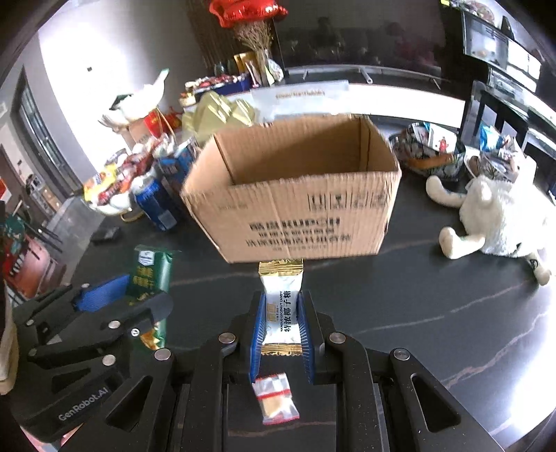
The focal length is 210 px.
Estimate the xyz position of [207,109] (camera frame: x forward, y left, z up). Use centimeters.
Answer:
(38.9, 16.3, 28.8)

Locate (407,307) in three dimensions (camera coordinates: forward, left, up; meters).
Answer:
(0.239, -0.167, -0.090)

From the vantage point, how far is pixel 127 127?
1.53 m

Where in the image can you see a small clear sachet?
(276,398)

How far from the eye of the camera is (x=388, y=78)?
39.21 inches

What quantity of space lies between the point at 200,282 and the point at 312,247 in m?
0.19

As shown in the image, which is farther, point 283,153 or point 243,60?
point 243,60

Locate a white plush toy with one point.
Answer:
(500,216)

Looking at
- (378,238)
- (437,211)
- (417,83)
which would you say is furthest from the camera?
(417,83)

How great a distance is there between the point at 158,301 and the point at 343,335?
0.11 m

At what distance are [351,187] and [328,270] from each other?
0.14 m

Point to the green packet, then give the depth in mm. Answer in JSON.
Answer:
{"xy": [151, 271], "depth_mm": 130}

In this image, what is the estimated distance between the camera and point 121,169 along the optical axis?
432mm

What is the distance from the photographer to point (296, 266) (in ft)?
0.41

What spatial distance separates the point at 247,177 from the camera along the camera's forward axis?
364mm

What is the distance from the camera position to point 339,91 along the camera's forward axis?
33.5cm

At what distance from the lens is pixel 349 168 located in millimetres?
336

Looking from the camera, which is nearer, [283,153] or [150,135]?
[283,153]

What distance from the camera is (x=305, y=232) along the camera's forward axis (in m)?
0.25

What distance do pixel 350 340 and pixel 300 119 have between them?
0.29 metres

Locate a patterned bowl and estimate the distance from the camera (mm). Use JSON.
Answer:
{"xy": [431, 156], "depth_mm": 325}
